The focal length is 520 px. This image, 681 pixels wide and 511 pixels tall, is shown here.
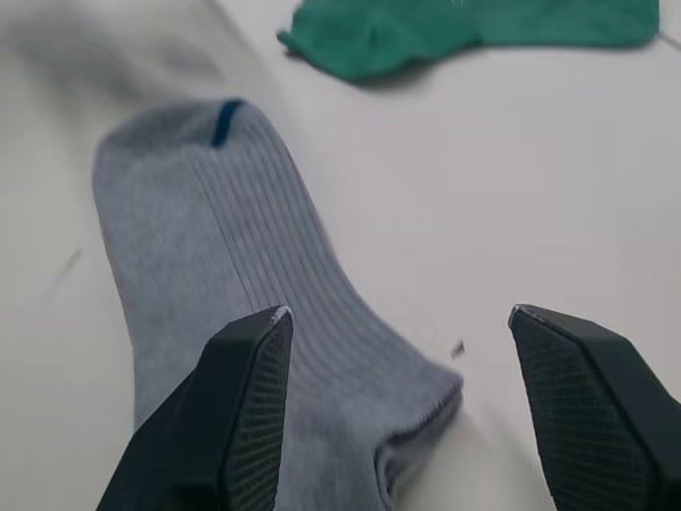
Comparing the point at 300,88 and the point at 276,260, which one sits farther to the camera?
the point at 300,88

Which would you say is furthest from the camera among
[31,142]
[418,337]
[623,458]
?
[31,142]

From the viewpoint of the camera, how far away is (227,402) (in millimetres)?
67

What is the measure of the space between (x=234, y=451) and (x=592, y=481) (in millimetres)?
48

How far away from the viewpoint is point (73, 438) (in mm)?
160

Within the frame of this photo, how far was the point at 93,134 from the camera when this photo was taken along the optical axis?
24.9 cm

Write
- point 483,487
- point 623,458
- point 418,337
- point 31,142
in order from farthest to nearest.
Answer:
point 31,142 → point 418,337 → point 483,487 → point 623,458

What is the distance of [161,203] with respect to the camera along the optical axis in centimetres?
21.2

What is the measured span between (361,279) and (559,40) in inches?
8.34

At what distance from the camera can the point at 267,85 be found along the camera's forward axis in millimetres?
275

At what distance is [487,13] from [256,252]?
0.23m

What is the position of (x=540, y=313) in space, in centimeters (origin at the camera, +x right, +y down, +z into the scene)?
(3.7, 1.1, 9.4)

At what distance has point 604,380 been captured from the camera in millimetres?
66

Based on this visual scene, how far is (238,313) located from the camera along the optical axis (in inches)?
6.92

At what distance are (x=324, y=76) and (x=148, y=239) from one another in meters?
0.14

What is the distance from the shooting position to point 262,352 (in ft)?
0.25

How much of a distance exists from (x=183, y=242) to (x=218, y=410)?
141 millimetres

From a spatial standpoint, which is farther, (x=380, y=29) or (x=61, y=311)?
(x=380, y=29)

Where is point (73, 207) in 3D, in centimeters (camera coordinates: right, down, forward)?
(-11.1, -2.0, 22.0)

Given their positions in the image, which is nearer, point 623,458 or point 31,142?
point 623,458

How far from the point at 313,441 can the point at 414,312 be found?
2.43 inches

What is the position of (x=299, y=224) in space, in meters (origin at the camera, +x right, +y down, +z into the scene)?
(-0.016, -0.011, 0.198)

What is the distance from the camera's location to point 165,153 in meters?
0.23
